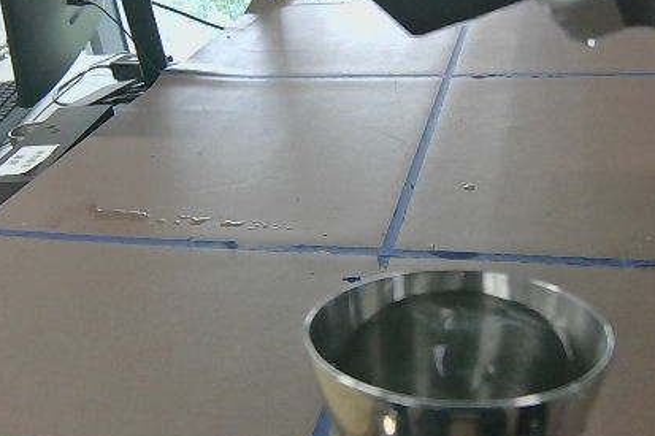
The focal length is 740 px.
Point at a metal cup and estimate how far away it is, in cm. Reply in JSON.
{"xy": [459, 378], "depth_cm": 15.7}
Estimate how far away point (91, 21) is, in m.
1.100
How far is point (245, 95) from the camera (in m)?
0.934
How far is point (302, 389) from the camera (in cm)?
47.0
